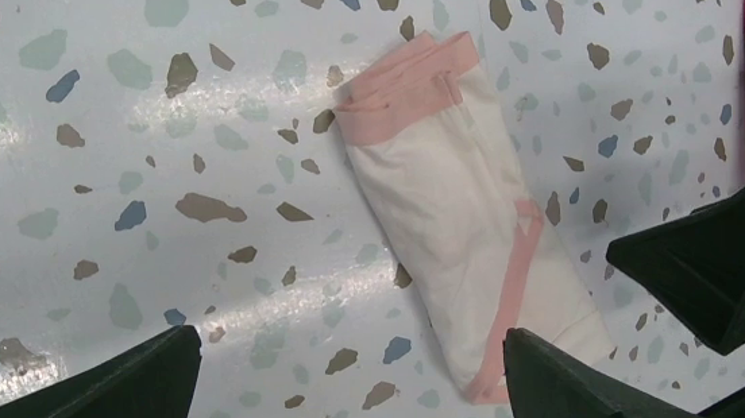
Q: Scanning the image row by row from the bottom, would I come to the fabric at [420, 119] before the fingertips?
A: No.
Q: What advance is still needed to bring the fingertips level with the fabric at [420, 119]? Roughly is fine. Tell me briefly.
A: The fabric at [420, 119] is 6in ahead.
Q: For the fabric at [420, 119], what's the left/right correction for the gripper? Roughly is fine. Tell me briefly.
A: Estimate: 1in right.
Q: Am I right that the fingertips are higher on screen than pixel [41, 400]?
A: Yes.
